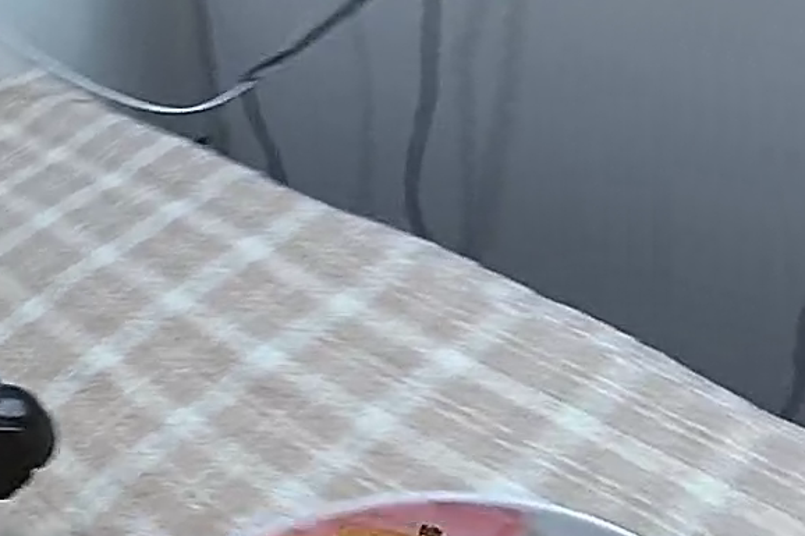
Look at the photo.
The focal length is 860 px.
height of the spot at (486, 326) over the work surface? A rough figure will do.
approximately 0.00 m
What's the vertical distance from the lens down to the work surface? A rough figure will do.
approximately 0.21 m
